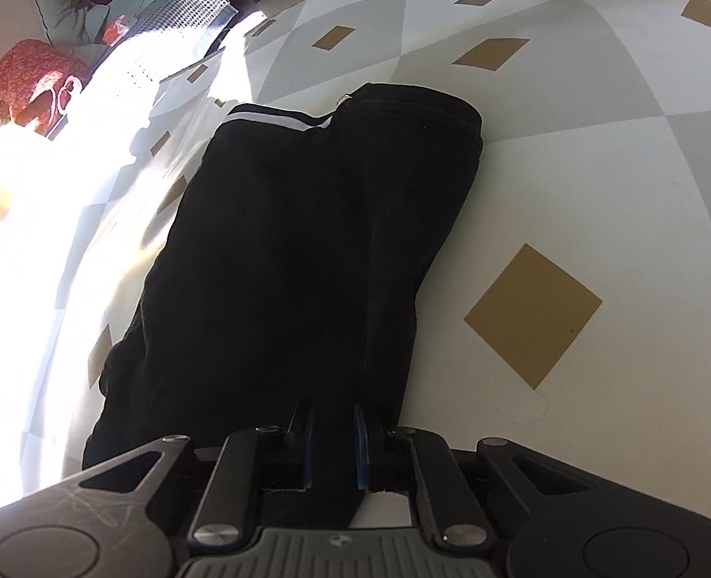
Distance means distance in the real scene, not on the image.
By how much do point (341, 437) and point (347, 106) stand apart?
0.177 meters

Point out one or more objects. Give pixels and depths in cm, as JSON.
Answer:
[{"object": "black garment", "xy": [313, 235], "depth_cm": 20.5}]

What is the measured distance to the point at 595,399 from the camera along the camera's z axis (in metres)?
0.128

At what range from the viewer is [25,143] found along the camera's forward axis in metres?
0.722

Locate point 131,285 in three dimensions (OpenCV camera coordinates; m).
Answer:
(-0.200, -0.005, 0.342)

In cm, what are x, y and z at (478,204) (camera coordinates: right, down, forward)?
(5.8, -4.0, 19.1)

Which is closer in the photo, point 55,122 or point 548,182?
point 548,182

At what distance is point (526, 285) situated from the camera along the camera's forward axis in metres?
0.162

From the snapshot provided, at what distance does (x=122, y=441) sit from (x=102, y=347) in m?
0.152

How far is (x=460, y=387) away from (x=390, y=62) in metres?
0.309

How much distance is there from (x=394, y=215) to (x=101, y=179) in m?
0.668

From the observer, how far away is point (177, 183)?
431 millimetres

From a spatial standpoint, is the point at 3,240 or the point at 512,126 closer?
the point at 512,126

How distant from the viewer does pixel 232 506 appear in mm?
61

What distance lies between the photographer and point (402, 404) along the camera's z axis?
0.512 ft

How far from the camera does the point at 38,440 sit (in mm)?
403

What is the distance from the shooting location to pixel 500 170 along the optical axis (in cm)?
19.3

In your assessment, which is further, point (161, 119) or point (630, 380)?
point (161, 119)
